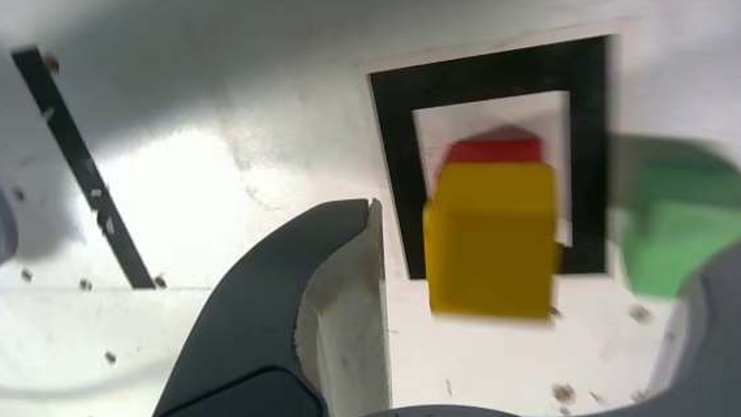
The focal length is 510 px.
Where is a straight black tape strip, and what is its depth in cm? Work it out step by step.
Pixel: (83, 168)
Opposite edges: (23, 49), (145, 288)
Size in the image = sqrt((145 - 23)^2 + (288 - 49)^2) = 268 px
True size: about 14.8 cm
Depth = focal length * true size / size in the image = 510 * 14.8 / 268 = 28.2 cm
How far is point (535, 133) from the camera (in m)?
0.21
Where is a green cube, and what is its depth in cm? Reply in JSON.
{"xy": [679, 211], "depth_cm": 17.5}
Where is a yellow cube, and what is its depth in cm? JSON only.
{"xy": [494, 239], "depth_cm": 16.2}
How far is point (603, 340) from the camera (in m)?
0.26
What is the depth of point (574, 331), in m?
0.26
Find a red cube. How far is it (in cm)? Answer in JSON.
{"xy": [494, 149], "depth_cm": 21.3}
